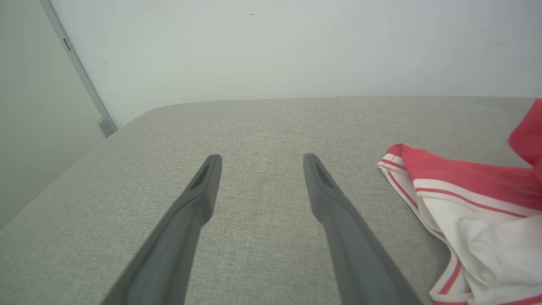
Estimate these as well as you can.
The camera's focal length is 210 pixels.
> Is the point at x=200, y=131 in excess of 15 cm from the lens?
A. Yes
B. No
A.
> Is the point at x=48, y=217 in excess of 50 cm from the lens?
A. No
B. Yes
A.
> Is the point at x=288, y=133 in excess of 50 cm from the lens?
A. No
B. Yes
A.
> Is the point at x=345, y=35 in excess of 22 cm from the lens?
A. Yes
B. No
A.
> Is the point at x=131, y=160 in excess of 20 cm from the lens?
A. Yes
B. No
A.
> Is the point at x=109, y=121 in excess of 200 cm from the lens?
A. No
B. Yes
A.
